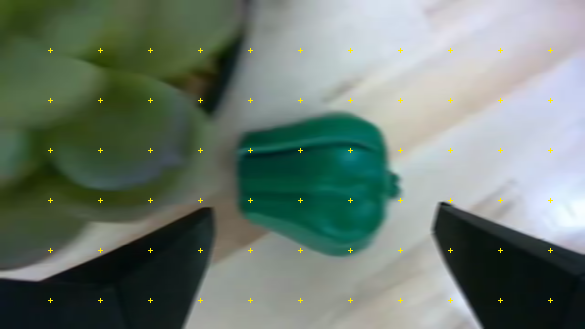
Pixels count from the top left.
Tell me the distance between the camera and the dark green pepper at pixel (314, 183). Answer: 3.7 inches from the camera.
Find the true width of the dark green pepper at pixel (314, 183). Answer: Roughly 2.2 inches.
